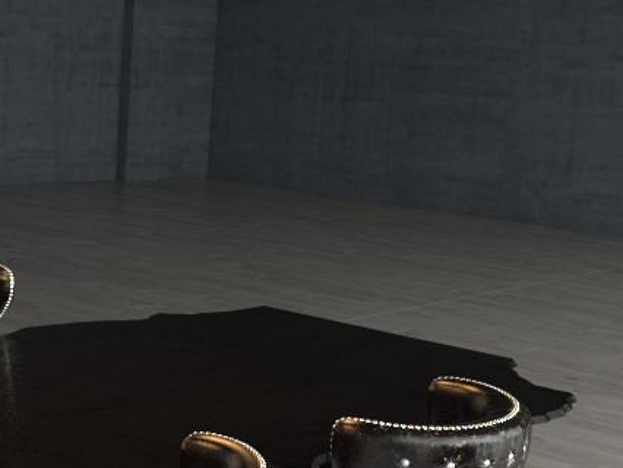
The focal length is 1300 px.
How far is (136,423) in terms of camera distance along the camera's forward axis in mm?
2825

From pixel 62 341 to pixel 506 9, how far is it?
1249 cm

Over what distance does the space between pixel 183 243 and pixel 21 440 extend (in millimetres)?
9203

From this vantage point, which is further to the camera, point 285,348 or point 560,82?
point 560,82

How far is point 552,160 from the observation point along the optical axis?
595 inches

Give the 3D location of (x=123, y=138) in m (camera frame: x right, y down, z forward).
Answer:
(-2.45, -1.26, 16.84)

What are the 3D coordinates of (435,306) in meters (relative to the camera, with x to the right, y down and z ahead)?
(0.89, 0.53, 9.66)

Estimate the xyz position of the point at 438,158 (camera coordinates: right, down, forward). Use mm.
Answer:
(1505, -906, 15998)

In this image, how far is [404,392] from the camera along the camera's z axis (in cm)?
331

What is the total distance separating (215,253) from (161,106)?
6.30m

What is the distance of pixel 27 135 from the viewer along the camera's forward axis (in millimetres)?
15620

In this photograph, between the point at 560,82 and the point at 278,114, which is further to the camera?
the point at 278,114

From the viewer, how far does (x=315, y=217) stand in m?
14.5

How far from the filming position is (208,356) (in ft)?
11.5

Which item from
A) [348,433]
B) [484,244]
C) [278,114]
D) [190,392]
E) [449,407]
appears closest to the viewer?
[348,433]

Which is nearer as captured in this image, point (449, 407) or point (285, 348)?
point (449, 407)

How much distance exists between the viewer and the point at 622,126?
1463cm

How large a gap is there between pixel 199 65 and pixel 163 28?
2.96ft

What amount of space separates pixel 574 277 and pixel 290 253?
245 centimetres

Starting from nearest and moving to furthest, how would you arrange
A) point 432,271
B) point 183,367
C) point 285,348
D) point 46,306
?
point 183,367 < point 285,348 < point 46,306 < point 432,271

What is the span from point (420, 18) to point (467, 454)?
1401 centimetres

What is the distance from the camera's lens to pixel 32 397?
296 centimetres

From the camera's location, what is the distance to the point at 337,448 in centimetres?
239
